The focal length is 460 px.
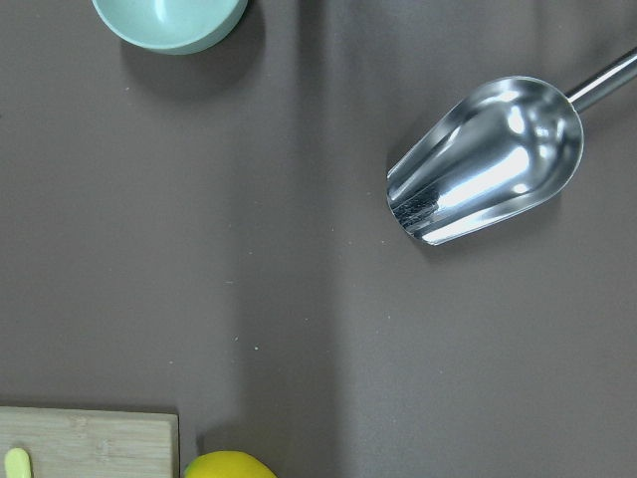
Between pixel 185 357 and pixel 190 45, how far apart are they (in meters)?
0.263

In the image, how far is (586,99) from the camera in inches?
13.21

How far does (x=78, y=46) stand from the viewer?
1.405ft

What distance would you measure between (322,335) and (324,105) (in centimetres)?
19.8

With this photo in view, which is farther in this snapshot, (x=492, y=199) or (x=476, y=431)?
(x=476, y=431)

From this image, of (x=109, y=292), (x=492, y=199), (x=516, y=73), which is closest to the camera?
(x=492, y=199)

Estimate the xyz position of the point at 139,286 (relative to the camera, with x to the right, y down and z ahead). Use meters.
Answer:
(-0.163, 0.044, 0.417)

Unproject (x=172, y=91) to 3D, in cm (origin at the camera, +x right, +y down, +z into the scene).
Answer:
(-13.3, -13.2, 41.5)

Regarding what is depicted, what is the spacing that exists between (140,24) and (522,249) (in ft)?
1.223

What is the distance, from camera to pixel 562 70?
1.221ft

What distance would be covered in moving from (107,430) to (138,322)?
0.097 m

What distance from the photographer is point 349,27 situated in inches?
15.56

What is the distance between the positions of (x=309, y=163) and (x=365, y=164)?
0.049 m

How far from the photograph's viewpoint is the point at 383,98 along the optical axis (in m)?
0.390

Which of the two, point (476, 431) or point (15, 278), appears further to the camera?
point (15, 278)

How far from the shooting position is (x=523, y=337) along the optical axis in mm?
373

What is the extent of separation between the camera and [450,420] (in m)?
0.380

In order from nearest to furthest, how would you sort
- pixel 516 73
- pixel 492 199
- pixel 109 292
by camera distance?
pixel 492 199 < pixel 516 73 < pixel 109 292

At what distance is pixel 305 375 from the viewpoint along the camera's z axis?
0.396m

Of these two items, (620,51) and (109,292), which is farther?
(109,292)

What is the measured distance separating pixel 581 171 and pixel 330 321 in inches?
9.35

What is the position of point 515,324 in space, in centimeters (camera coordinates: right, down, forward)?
(15.9, 7.0, 37.4)

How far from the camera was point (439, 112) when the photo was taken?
1.262 ft
